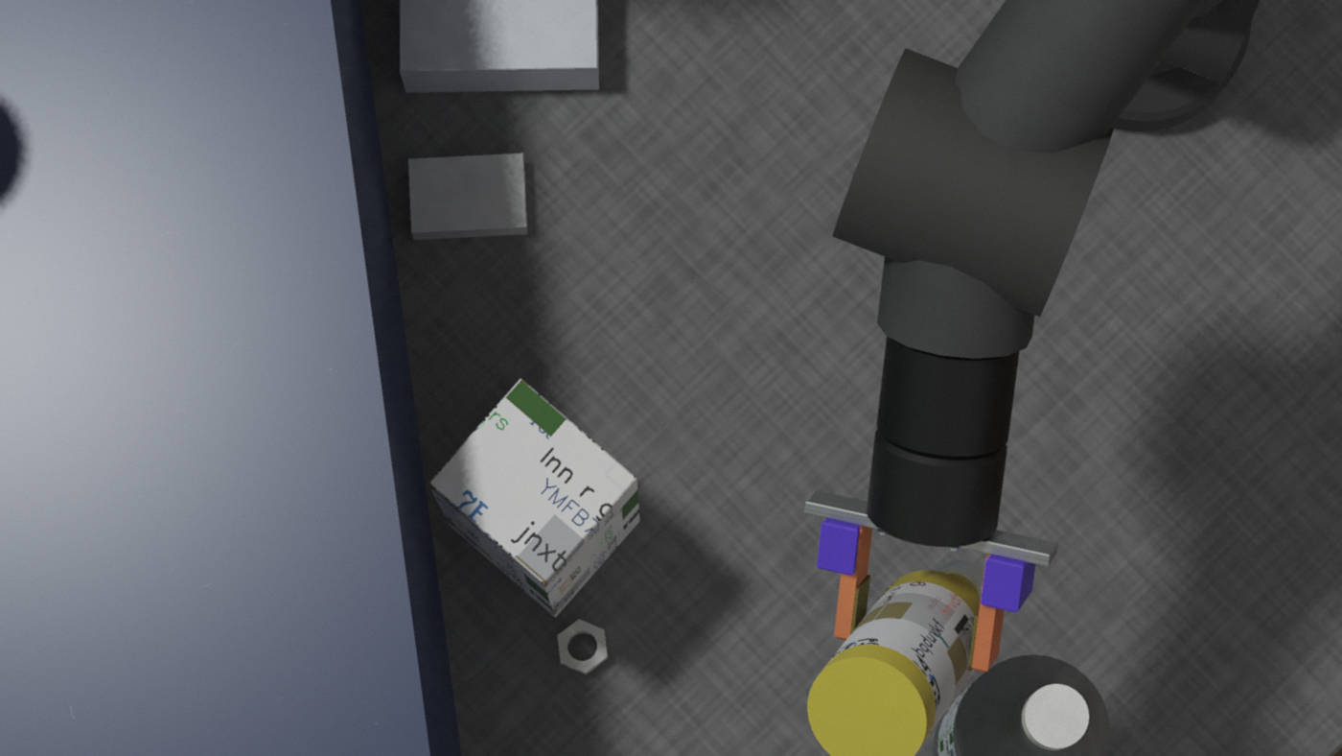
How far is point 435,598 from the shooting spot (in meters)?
2.050

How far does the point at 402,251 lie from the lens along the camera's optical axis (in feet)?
7.005

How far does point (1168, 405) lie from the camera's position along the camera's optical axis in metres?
2.122

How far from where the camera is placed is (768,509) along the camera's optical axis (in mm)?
2113

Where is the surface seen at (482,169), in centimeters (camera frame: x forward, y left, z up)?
(212.1, 10.4, 11.5)

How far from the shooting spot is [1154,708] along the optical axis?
6.879 ft

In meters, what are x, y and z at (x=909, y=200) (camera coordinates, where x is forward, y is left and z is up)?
(1.661, -0.103, 0.077)

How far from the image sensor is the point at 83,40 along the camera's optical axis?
1835mm

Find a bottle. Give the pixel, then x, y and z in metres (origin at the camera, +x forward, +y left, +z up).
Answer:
(899, 665), at (1.704, -0.102, -0.128)

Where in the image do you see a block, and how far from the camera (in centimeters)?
(468, 196), 211.8 centimeters

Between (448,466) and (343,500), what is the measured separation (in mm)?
132

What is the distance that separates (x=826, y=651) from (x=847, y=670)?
1.290 feet

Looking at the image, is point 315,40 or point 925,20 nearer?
point 315,40

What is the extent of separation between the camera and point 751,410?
6.961ft

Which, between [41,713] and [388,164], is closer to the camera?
[41,713]

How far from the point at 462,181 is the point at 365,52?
0.091 metres

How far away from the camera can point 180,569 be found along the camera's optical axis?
5.894ft

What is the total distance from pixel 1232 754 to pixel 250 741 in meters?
0.591
